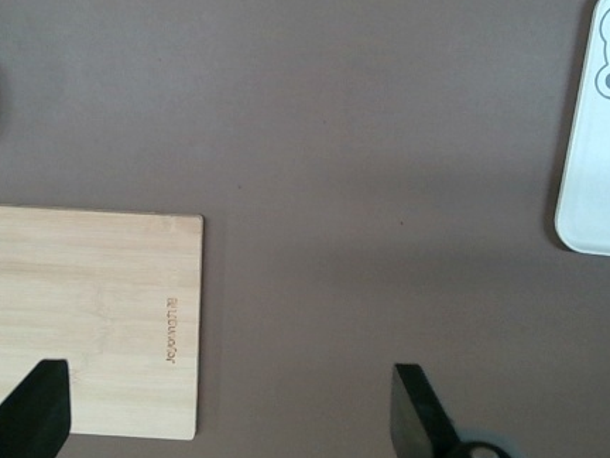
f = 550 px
In the left-right direction, the cutting board at (96, 290) is displaced from the claw by 16 centimetres left.
Projected onto the approach axis, the distance from the fingertips to the cutting board at (96, 290) comes to 38 centimetres.
